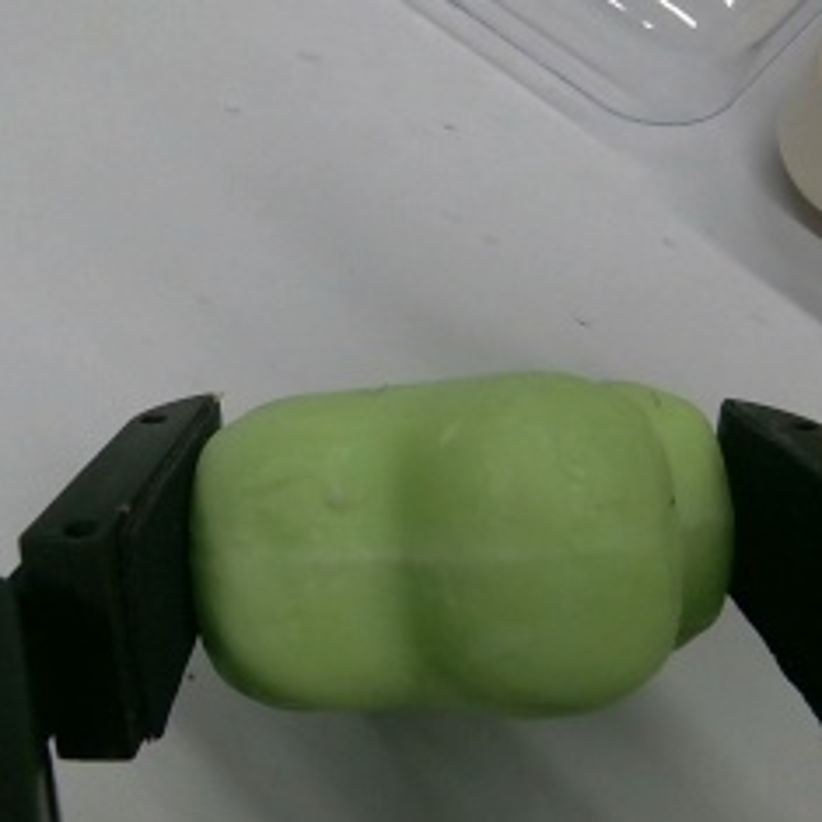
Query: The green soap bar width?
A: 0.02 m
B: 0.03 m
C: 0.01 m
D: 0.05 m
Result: B: 0.03 m
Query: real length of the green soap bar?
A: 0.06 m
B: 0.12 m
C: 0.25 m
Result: A: 0.06 m
